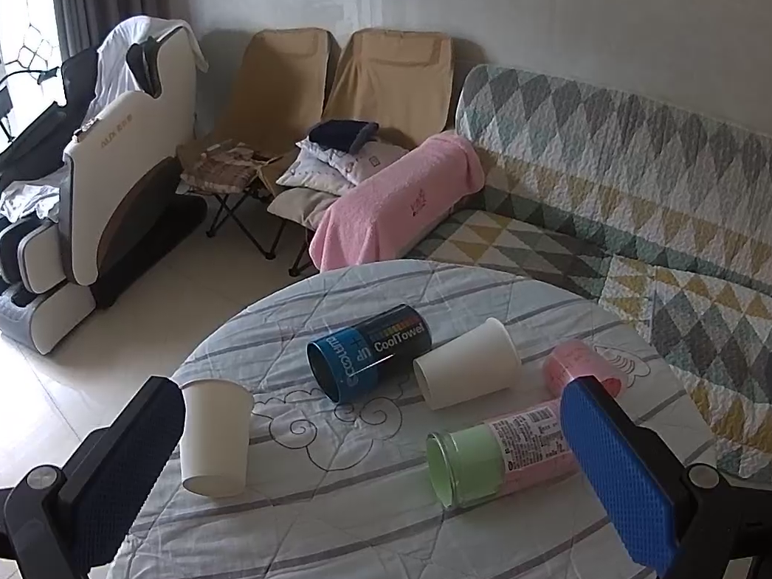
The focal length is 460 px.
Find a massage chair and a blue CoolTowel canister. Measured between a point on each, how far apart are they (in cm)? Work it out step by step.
Massage chair: at (99, 191), depth ≈ 143.8 cm
Blue CoolTowel canister: at (369, 351), depth ≈ 40.8 cm
Gap across the image ≈ 102.5 cm
Depth gap = 143.8 - 40.8 = 103.0 cm
Total distance = √(gap across the image² + depth gap²) = √(102.5² + 103.0²) = 145.3 cm
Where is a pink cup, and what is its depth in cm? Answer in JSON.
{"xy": [583, 365], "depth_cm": 37.4}
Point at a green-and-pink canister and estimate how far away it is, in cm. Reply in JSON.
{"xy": [501, 453], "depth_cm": 30.3}
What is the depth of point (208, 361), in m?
0.467
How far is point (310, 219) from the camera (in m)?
1.468
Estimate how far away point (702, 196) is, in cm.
105.1
